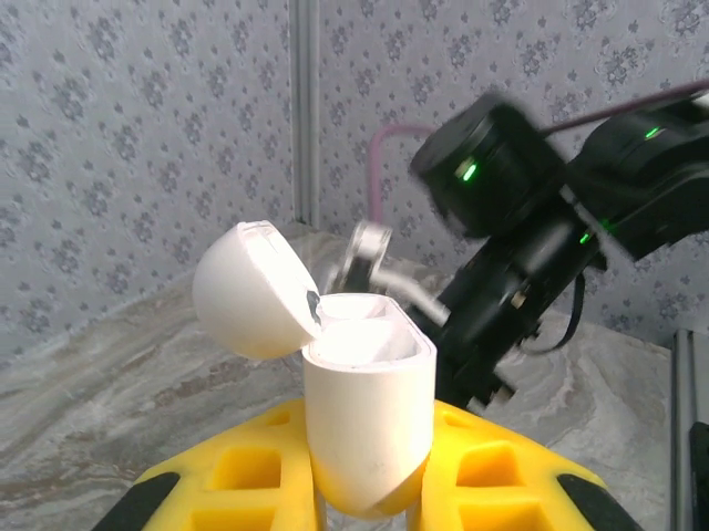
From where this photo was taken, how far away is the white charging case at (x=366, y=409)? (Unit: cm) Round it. It's roughly 6 cm from the lens.
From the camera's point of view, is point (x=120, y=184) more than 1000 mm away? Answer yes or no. No.
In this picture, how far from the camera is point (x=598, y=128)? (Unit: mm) 274 mm from the camera.
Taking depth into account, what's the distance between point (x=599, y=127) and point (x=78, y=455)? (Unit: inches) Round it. Approximately 21 in.
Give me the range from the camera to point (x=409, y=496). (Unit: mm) Its depth is about 65 mm.
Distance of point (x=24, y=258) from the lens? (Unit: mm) Somewhere near 538 mm.
